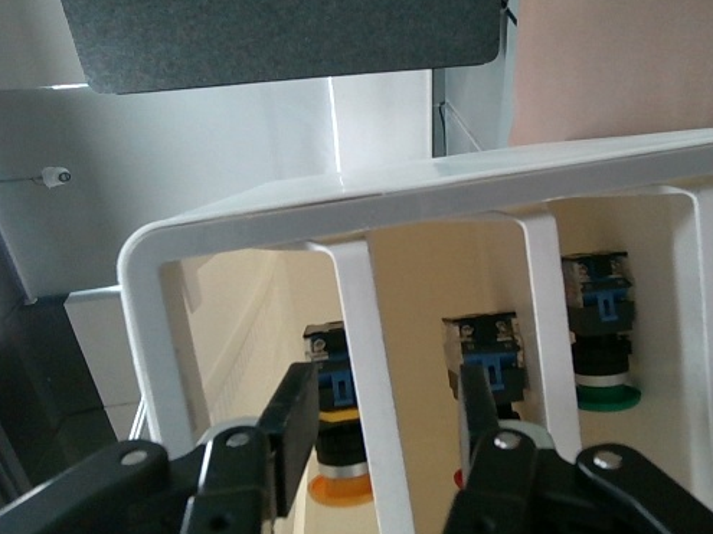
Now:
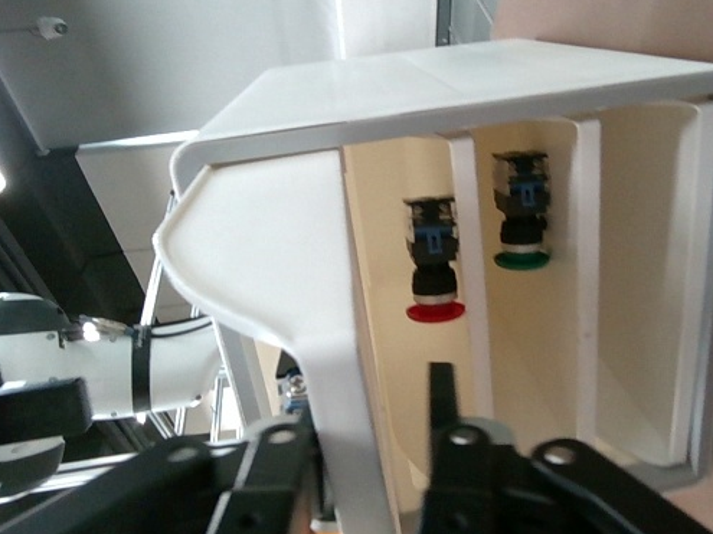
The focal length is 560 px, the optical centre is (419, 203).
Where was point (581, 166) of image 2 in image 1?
[701, 254]
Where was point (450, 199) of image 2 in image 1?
[508, 313]
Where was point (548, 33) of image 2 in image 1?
[583, 133]
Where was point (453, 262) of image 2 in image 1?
[517, 404]
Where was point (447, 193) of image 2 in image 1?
[502, 307]
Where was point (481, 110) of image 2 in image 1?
[568, 174]
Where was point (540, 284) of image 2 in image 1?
[632, 431]
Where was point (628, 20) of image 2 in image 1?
[690, 100]
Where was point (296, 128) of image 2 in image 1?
[307, 204]
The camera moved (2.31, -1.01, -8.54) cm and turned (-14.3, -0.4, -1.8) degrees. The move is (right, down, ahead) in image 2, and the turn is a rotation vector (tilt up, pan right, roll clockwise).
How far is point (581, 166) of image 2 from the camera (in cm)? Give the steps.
Match in image 1: (701, 254)
Lens distortion: small
Corrected for the turn = (701, 254) rotated by (14.3, 0.4, 1.8) degrees = (708, 122)
Disparity in x = 708 - 581 = 127 px
Pixels from centre = 708 - 419 = 289 px
Depth = (focal length × move right - pixels from centre × move ahead) / disparity = (560 × 2.31 - 289 × (-8.54)) / 127 = (1293.6 - (-2468.06)) / 127 = 3761.66 / 127 = 29.6 cm
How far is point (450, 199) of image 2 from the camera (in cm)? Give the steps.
Match in image 1: (508, 313)
Lens distortion: small
Corrected for the turn = (508, 313) rotated by (14.3, 0.4, 1.8) degrees = (509, 175)
Disparity in x = 509 - 450 = 59 px
Pixels from centre = 509 - 419 = 90 px
Depth = (focal length × move right - pixels from centre × move ahead) / disparity = (560 × 2.31 - 90 × (-8.54)) / 59 = (1293.6 - (-768.6)) / 59 = 2062.2 / 59 = 35.0 cm
